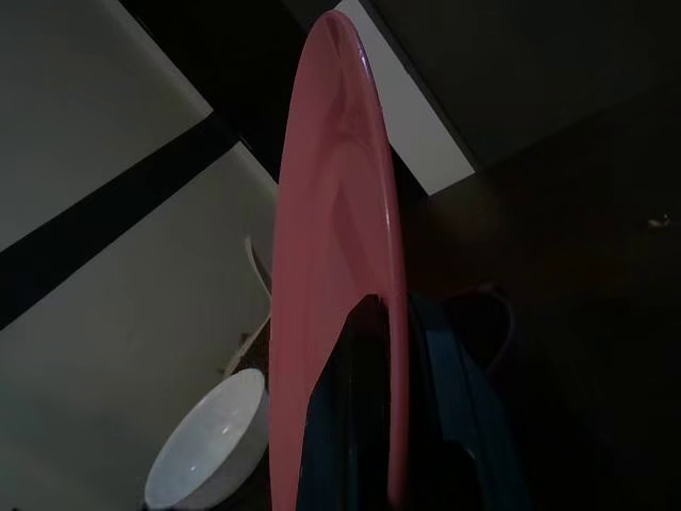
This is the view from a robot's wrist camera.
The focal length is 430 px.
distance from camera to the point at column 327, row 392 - 74 mm
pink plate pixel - column 335, row 267
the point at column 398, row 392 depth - 66 mm
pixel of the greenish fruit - not in this picture
